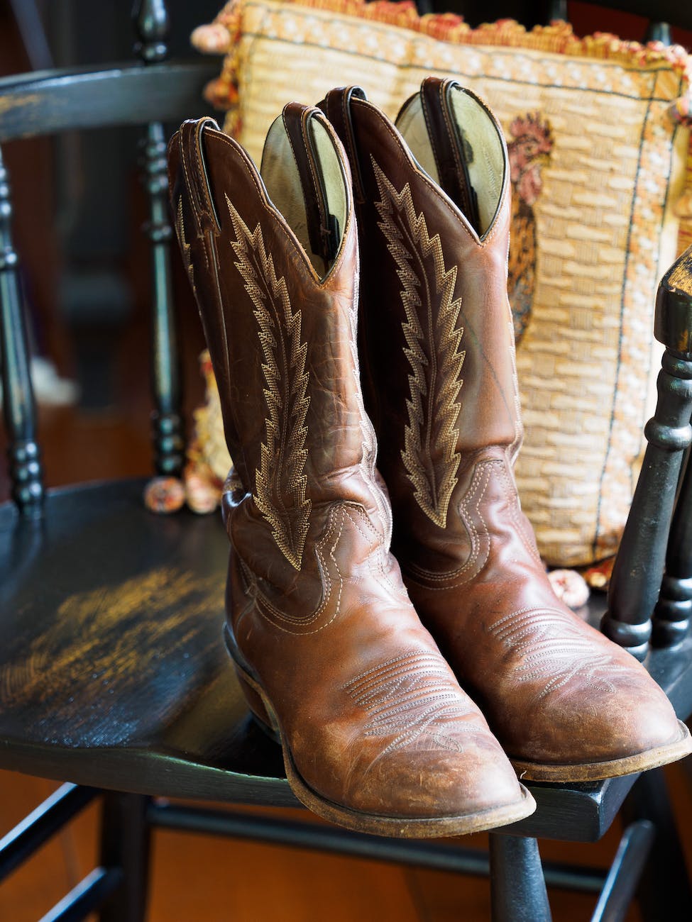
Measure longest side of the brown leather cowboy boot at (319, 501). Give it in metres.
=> 0.367 m.
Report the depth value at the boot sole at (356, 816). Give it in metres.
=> 0.722 m.
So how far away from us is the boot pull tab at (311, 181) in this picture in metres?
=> 0.788 m.
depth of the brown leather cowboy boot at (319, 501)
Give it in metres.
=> 0.791 m.
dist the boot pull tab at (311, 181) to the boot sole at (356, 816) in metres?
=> 0.310 m.
